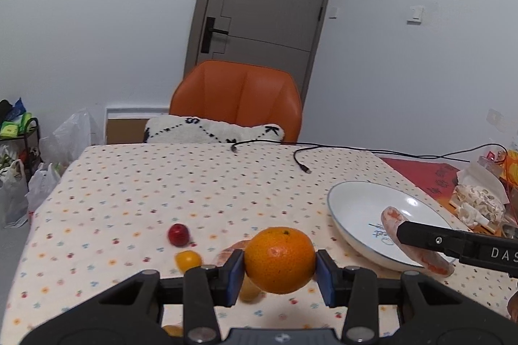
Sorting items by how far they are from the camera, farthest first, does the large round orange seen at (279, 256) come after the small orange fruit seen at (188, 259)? yes
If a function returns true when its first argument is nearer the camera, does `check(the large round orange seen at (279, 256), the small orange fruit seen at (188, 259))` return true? yes
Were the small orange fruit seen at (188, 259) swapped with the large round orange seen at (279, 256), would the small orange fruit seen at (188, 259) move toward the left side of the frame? no
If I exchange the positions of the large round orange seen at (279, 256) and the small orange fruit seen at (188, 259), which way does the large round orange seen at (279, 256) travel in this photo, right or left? left
